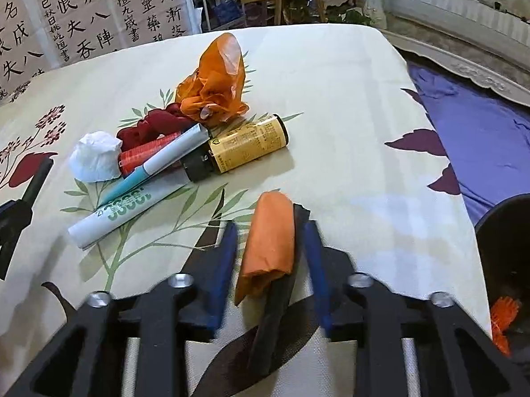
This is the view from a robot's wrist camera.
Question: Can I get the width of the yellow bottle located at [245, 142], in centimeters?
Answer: 2.3 cm

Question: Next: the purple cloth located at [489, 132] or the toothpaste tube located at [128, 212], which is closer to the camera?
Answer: The toothpaste tube

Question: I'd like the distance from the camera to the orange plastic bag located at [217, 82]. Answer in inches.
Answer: 7.1 in

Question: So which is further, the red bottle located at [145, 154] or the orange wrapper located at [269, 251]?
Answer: The red bottle

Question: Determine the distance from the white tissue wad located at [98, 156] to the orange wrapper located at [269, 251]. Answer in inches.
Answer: 5.8 in

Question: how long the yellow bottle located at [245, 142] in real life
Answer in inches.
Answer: 2.8 in

